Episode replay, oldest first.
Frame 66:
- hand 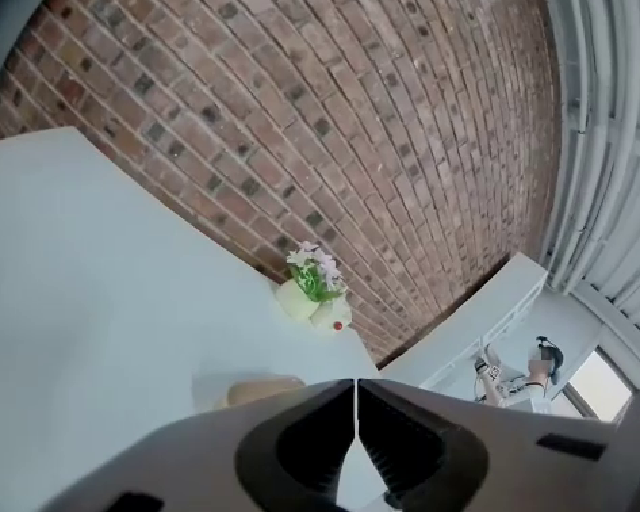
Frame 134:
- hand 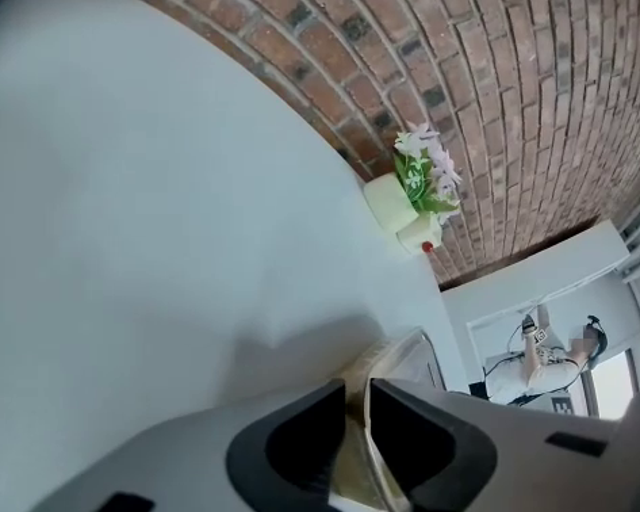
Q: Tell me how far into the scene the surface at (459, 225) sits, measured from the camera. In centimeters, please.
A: 64.7 cm.
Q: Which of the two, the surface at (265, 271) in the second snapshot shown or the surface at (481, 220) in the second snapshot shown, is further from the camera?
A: The surface at (481, 220) in the second snapshot shown.
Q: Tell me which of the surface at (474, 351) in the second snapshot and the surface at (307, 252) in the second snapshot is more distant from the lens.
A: The surface at (474, 351) in the second snapshot.
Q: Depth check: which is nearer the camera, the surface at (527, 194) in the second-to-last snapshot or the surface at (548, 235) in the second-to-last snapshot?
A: The surface at (527, 194) in the second-to-last snapshot.
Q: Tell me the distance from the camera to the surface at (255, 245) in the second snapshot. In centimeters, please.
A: 15.9 cm.
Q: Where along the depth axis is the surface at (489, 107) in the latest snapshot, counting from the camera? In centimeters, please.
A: 30.0 cm.
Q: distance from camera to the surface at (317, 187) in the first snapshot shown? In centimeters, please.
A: 54.3 cm.
